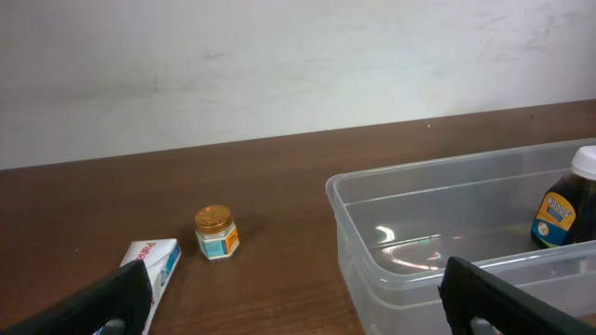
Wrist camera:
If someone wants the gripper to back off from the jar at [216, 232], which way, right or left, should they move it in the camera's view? right
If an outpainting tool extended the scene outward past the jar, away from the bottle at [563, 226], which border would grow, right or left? left
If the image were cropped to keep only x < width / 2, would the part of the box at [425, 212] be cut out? yes
